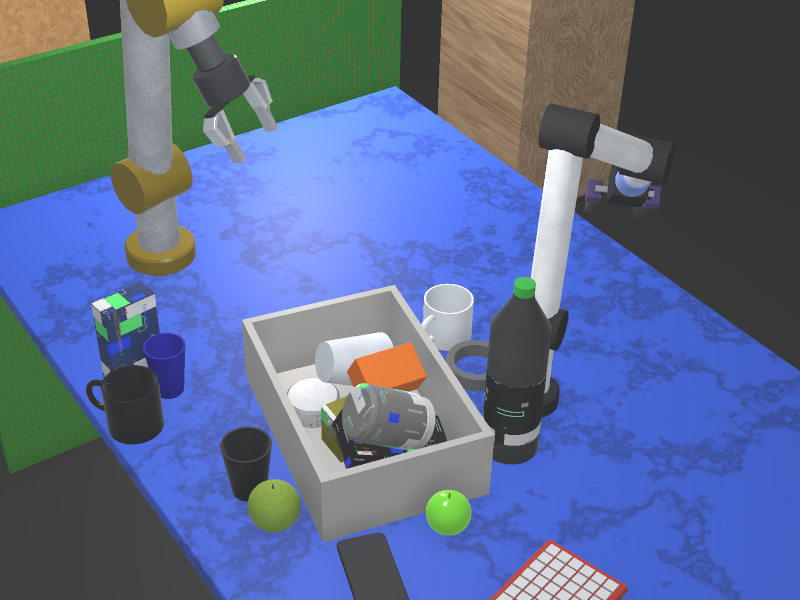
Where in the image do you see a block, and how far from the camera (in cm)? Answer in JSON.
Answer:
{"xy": [389, 369], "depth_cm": 186.8}

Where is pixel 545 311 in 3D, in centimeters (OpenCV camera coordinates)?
(21.8, 1.7, 186.8)

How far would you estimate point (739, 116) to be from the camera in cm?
413.9

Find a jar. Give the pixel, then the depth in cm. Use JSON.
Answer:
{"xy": [388, 417], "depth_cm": 172.4}

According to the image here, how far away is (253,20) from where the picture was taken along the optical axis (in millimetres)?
2534

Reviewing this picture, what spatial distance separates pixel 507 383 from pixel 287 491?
350mm

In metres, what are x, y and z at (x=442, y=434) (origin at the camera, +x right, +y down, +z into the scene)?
(0.064, 0.202, 1.874)

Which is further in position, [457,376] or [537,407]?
[457,376]

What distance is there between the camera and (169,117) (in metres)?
2.11

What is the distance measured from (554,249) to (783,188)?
2.20 metres

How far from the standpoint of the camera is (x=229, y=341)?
2114mm

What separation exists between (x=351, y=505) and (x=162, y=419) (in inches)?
14.68

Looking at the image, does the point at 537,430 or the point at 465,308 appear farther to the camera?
the point at 465,308

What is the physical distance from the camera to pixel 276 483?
176.1cm

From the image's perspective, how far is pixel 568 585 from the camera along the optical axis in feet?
5.54

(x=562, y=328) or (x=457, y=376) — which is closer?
(x=562, y=328)

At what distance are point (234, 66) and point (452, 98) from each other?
1.86 meters

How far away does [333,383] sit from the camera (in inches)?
77.27

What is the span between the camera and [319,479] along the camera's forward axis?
5.568 feet
